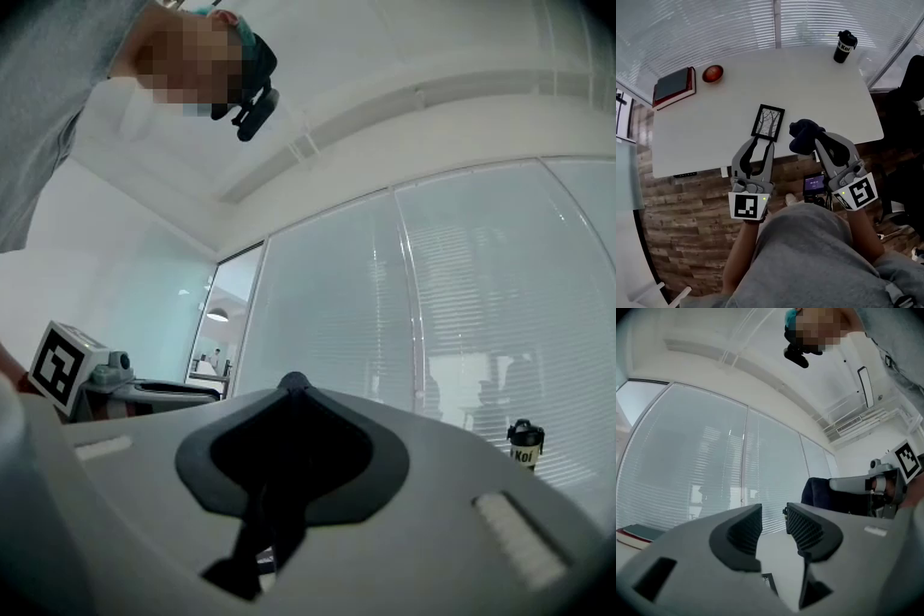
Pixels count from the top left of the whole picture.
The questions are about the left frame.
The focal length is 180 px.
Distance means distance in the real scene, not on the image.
From the spot at (x=451, y=418) to the spot at (x=165, y=209) it is 9.3 ft.
Looking through the camera, the spot at (x=362, y=190) is about 3.8 ft away.
The distance of the spot at (x=231, y=219) from the spot at (x=263, y=381) is about 7.3 ft.
